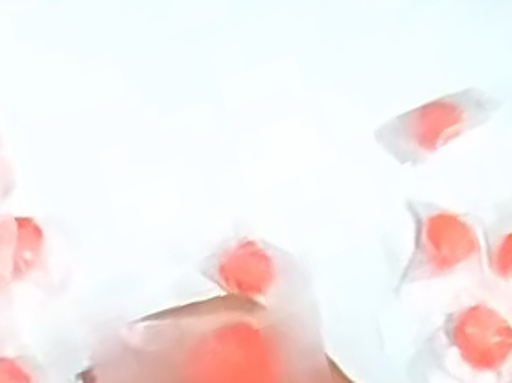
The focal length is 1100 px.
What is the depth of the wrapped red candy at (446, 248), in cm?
43.6
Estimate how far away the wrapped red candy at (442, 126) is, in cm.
47.2
